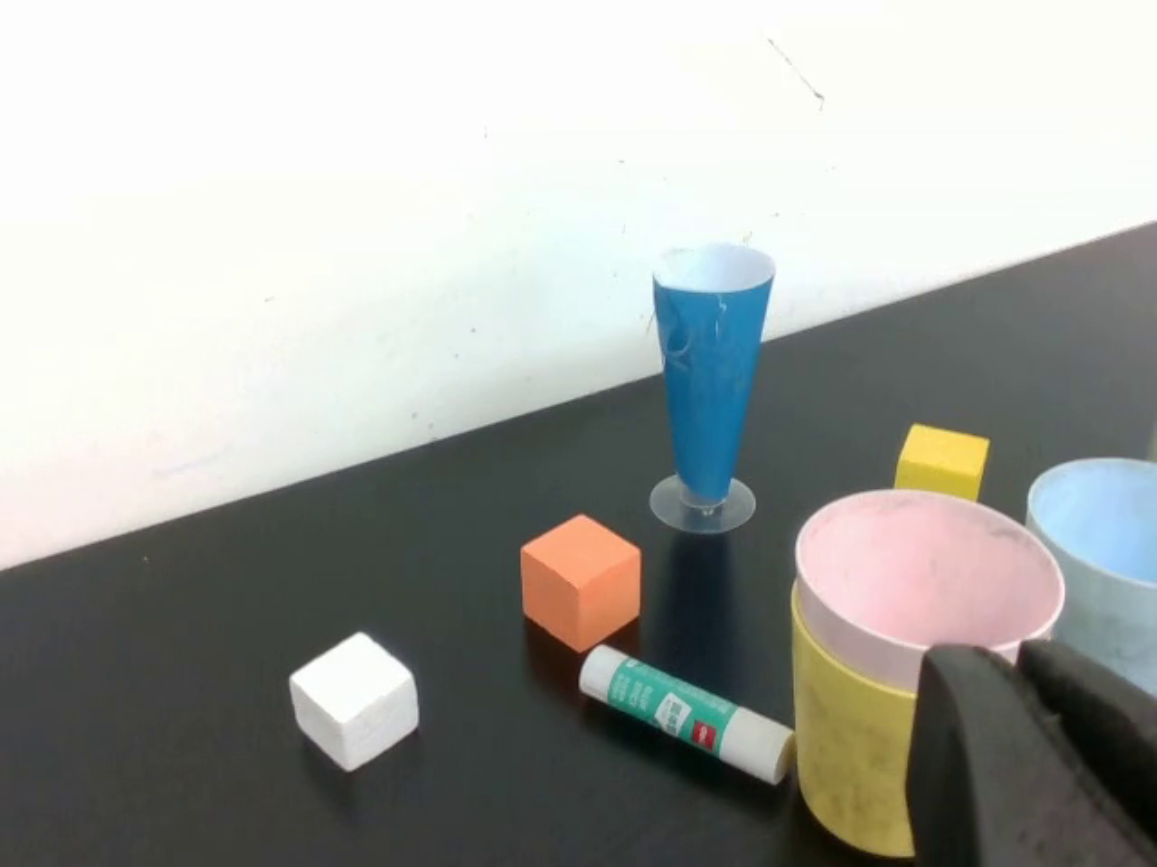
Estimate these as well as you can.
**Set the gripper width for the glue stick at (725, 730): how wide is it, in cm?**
1.9 cm wide.

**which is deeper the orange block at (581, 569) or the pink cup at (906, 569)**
The orange block is the farther one.

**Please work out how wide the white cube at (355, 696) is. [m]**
Probably around 0.045 m.

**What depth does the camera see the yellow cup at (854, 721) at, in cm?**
32.7 cm, roughly.

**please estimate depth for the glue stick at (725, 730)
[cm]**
Estimated at 39.3 cm.

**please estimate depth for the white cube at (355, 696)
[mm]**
It's roughly 406 mm from the lens.

